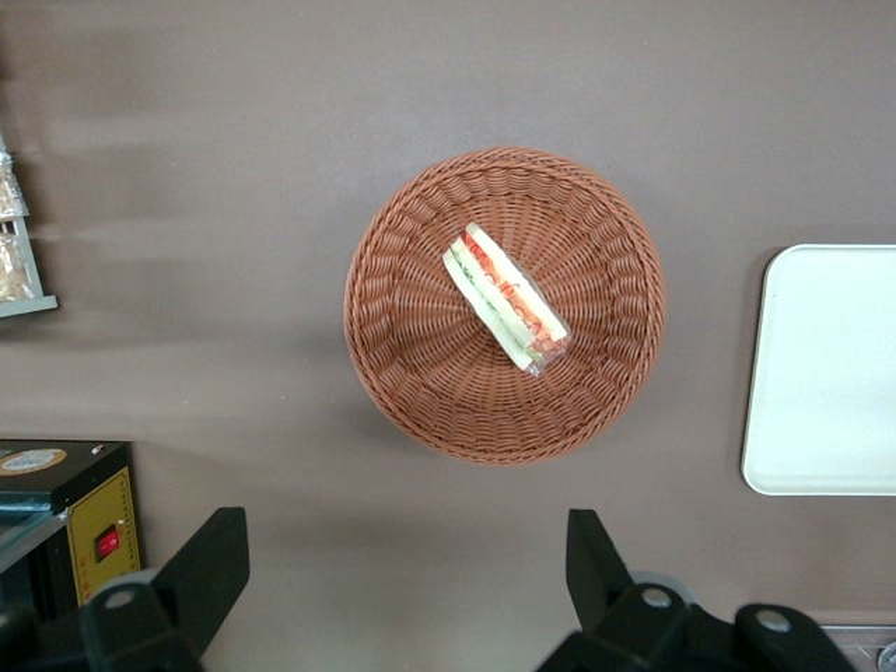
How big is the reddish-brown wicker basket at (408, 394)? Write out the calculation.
Physical size ≈ 29.0 cm
Edges: (391, 419), (617, 193)
Size in the image = √((617 − 391)² + (419 − 193)²) = 320 px
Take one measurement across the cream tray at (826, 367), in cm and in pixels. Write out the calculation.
Physical size ≈ 26.9 cm
Edges: (818, 244), (818, 494)
Size in the image = 494 − 244 = 250 px
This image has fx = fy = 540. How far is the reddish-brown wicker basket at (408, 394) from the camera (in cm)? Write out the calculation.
Distance = focal length × physical size / size in the image = 540 × 29.0 / 320 = 48.9 cm
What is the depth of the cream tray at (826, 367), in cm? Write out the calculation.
Distance = focal length × physical size / size in the image = 540 × 26.9 / 250 = 58.1 cm
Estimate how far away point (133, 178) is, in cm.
52.9
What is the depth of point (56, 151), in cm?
52.5
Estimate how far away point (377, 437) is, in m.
0.581
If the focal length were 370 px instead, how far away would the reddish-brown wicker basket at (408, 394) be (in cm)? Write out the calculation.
Distance = focal length × physical size / size in the image = 370 × 29.0 / 320 = 33.5 cm
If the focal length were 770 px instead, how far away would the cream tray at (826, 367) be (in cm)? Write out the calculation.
Distance = focal length × physical size / size in the image = 770 × 26.9 / 250 = 82.9 cm
